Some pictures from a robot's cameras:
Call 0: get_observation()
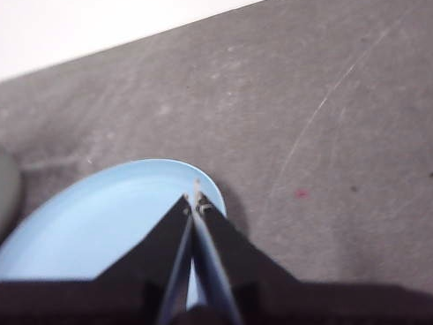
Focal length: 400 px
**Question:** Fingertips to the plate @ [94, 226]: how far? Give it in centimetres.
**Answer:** 21.4 centimetres.

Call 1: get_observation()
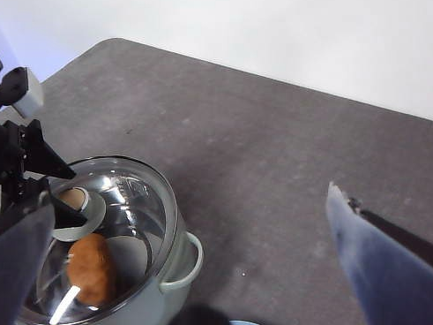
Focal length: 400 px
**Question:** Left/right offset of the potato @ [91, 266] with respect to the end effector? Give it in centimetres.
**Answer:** Left 11.1 centimetres.

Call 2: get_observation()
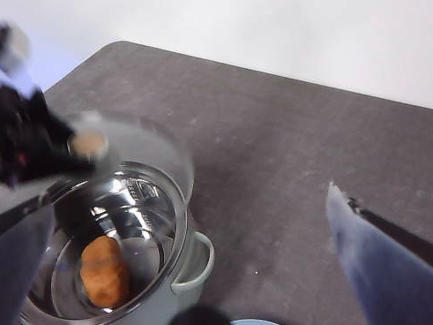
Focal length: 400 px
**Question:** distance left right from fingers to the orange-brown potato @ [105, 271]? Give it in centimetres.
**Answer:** Left 10.0 centimetres.

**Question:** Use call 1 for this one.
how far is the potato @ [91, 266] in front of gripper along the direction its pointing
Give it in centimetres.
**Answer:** 23.3 centimetres.

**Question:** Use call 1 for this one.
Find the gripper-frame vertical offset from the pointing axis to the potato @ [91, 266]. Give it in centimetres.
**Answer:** Down 22.6 centimetres.

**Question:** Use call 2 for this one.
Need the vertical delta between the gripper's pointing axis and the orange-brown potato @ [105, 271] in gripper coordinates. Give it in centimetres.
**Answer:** Down 24.5 centimetres.

